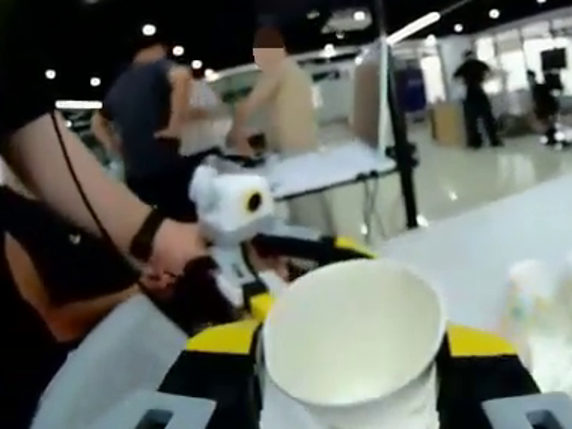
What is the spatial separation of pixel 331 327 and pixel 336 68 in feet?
19.46

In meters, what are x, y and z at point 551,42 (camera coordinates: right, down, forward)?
(4.184, -2.757, 3.236)

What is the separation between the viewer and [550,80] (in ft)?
9.88

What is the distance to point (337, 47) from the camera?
5.17 metres

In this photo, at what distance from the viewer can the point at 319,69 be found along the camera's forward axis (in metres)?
5.46

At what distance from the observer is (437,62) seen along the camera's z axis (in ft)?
15.34

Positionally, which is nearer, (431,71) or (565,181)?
(565,181)

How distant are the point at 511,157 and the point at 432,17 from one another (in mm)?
2947

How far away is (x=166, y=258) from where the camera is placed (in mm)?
422

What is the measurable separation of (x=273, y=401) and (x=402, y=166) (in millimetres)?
604

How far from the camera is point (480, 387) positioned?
0.211 ft

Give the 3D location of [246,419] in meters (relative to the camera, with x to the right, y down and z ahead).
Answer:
(-0.013, 0.052, 0.070)

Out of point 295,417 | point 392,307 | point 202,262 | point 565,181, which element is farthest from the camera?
point 565,181

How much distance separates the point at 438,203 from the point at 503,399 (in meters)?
3.01

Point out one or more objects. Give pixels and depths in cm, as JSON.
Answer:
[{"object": "paper cup", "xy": [355, 354], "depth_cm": 10.4}]

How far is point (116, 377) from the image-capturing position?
235 mm

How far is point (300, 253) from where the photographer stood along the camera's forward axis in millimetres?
444

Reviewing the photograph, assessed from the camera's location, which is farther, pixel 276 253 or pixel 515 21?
pixel 515 21
